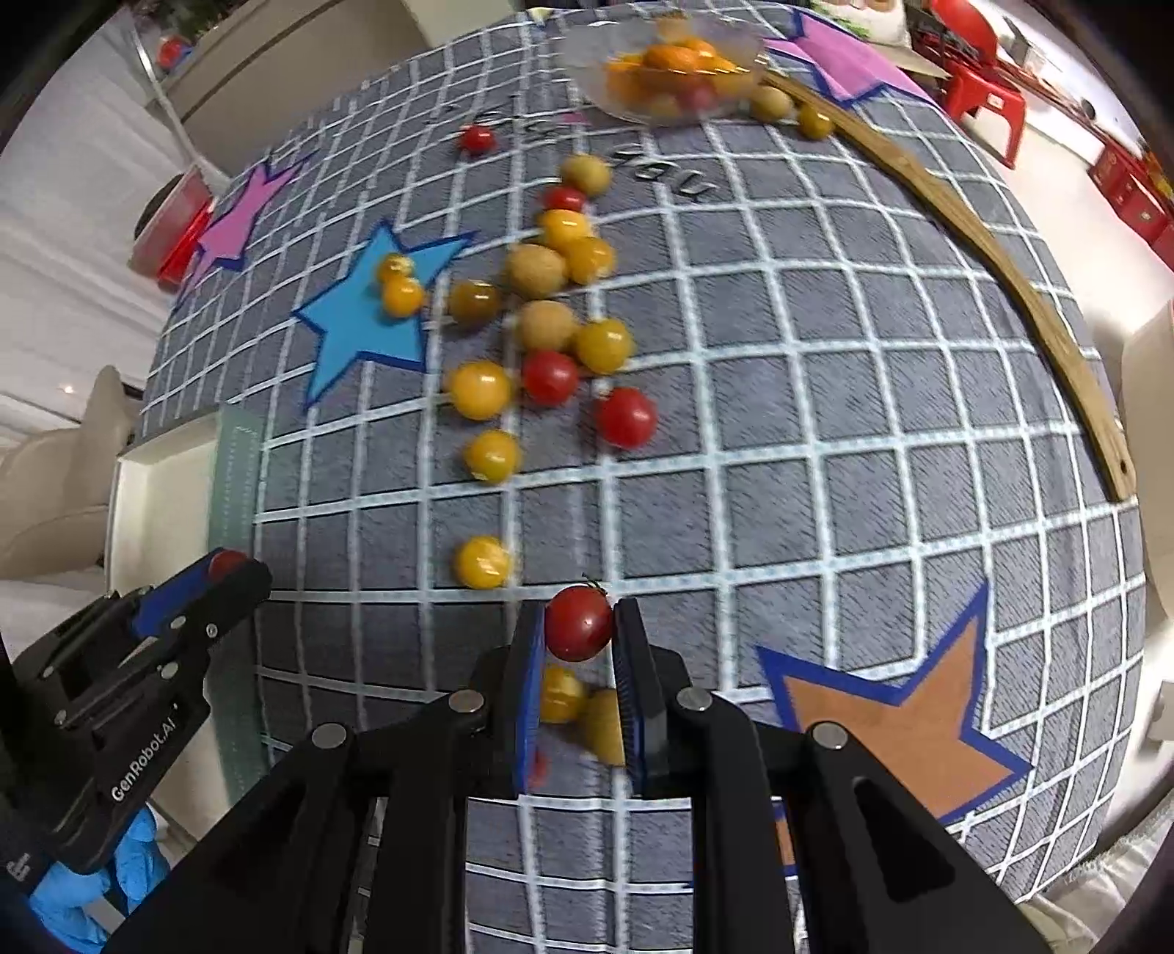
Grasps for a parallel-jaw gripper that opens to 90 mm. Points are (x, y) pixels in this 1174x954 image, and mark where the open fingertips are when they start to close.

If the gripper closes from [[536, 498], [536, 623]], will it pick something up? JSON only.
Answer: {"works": false, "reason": "misses"}

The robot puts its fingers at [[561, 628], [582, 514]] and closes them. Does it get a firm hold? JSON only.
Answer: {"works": false, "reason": "misses"}

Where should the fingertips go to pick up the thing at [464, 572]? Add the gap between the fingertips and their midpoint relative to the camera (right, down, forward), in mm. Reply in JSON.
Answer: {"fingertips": [[484, 616], [495, 509]], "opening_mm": 41, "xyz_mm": [-33, 24, 166]}

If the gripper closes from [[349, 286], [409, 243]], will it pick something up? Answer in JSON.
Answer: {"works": false, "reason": "misses"}

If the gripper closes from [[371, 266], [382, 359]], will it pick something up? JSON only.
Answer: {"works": false, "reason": "slips"}

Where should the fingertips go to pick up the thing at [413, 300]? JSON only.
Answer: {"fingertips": [[371, 312], [439, 268]]}

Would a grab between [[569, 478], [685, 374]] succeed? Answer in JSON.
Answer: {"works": true}

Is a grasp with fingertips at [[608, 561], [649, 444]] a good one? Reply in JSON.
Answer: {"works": false, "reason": "finger_hits_object"}

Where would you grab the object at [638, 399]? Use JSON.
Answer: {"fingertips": [[573, 446], [684, 407]]}

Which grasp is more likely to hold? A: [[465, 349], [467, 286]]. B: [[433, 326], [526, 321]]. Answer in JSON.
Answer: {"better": "A", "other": "blocked"}

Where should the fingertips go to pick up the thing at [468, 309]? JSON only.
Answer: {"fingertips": [[475, 355], [481, 275]]}

